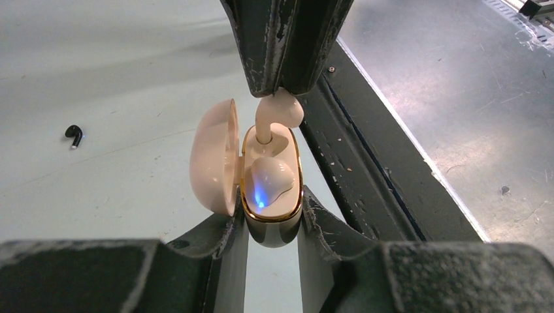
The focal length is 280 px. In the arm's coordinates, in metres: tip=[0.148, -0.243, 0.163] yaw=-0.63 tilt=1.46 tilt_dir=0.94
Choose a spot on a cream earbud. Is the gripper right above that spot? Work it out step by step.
Cream earbud: at (279, 110)
Spot straight below the gripper: (276, 192)
Gap right in the image ≈ 0.002 m
Gap up in the image ≈ 0.010 m
Image right, in the arm's axes = (cos(yaw), sin(yaw)) = (cos(-0.63), sin(-0.63)) = (0.808, -0.589)
Image up, in the arm's axes = (-sin(yaw), cos(yaw)) = (0.589, 0.808)
Move = gap right × image right + gap up × image up = 0.002 × (0.808, -0.589) + 0.010 × (0.589, 0.808) = (0.008, 0.007) m
Goal = tip + move = (0.148, -0.243) + (0.008, 0.007) = (0.156, -0.236) m
Length of the move = √(0.008² + 0.007²) = 0.011 m
Lined up (within 0.02 m)? 0.011 < 0.02, so yes
